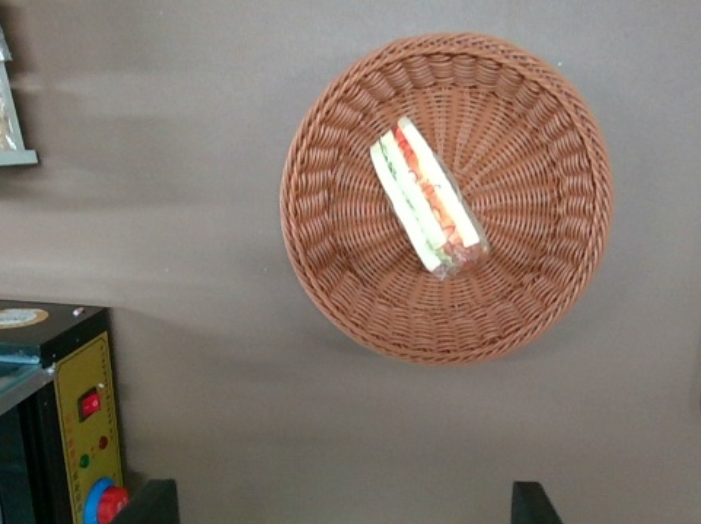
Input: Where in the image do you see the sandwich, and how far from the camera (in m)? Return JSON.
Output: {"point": [426, 200], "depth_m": 0.45}
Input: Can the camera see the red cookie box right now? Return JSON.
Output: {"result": false}
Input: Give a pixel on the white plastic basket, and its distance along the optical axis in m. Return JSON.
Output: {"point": null, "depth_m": null}
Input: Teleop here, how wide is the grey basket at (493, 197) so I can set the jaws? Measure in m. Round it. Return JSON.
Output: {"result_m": null}
